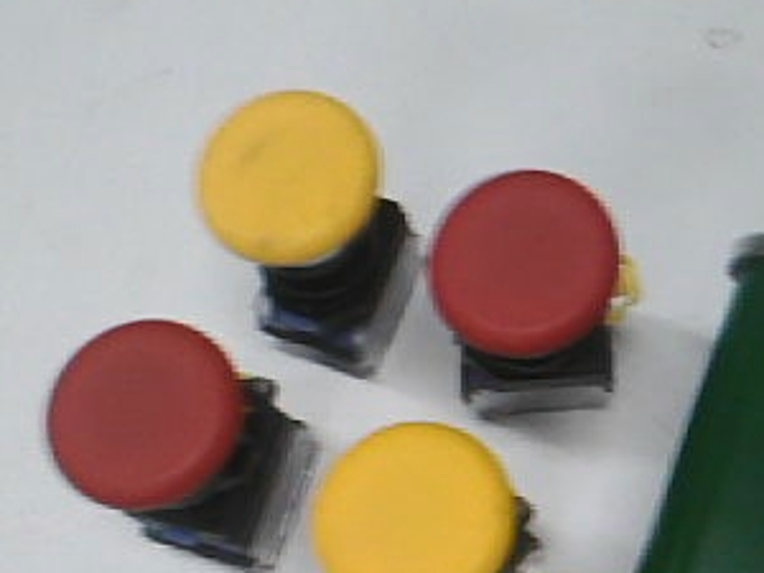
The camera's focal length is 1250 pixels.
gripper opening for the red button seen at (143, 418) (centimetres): 4
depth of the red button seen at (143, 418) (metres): 0.24
